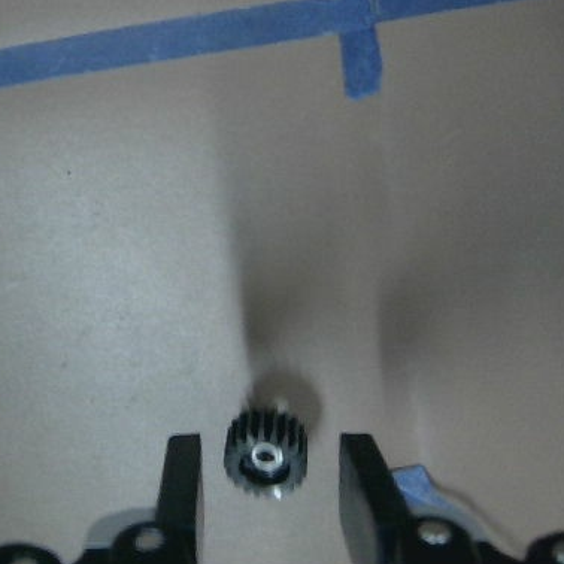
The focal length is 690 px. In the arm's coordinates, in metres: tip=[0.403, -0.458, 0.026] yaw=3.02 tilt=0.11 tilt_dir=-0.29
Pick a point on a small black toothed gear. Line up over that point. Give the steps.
Small black toothed gear: pixel (266, 443)
Spot straight below the gripper: (272, 437)
Offset right in the picture ≈ -0.001 m
Offset up in the picture ≈ -0.001 m
Picture right, in the arm's axes = (cos(yaw), sin(yaw)) = (cos(3.02), sin(3.02)) = (-0.993, 0.121)
Picture up, in the arm's axes = (-sin(yaw), cos(yaw)) = (-0.121, -0.993)
Move = offset right × picture right + offset up × picture up = -0.001 × (-0.993, 0.121) + (-0.001) × (-0.121, -0.993) = (0.001, 0.001) m
Target = tip + move = (0.403, -0.458) + (0.001, 0.001) = (0.404, -0.457) m
Length of the move = √(0.001² + 0.001²) = 0.001 m
Lined up to begin with (within 0.02 m)? 0.001 < 0.02, so yes
